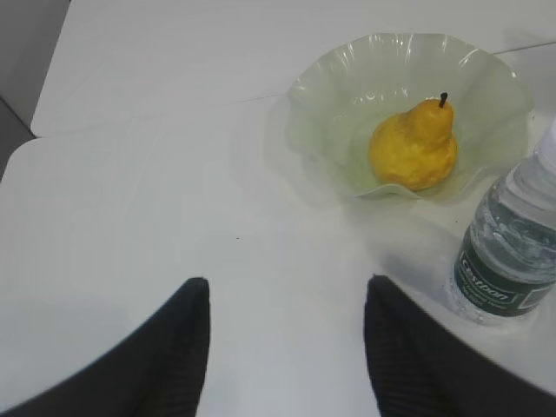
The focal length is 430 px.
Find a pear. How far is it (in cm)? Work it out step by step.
Location: (415, 146)
Edge pixels: (373, 171), (453, 131)
Span in pixels = sqrt((453 - 373)**2 + (171 - 131)**2) = 89 px
Physical span ~ 7.2 cm
Distance from the camera = focal length * physical span / span in pixels = 430 * 7.2 / 89 = 34.8 cm
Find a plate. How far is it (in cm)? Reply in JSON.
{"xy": [486, 78], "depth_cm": 41.5}
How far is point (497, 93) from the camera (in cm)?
40.5
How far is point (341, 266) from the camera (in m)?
0.359
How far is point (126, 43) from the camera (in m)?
0.613
